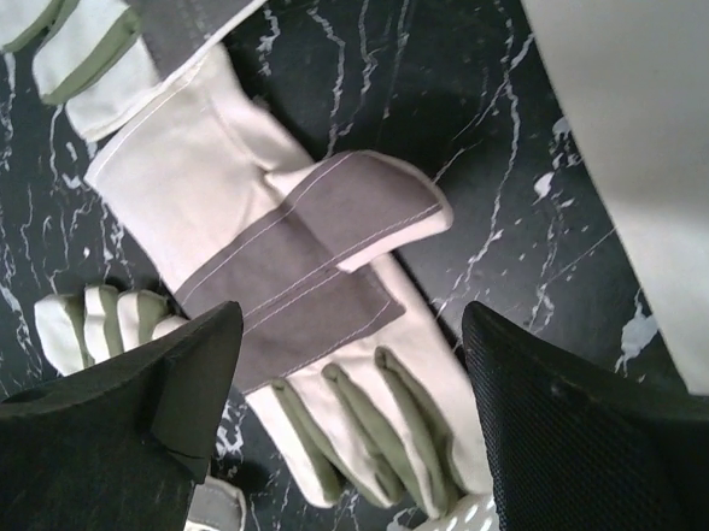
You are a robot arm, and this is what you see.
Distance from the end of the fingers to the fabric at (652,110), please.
My estimate: 4.6 inches.
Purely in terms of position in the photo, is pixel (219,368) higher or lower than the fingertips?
Pixel (219,368) is lower in the photo.
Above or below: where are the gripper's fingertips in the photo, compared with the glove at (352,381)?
In the photo, the gripper's fingertips are above the glove at (352,381).
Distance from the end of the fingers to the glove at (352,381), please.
My estimate: 4.1 inches.
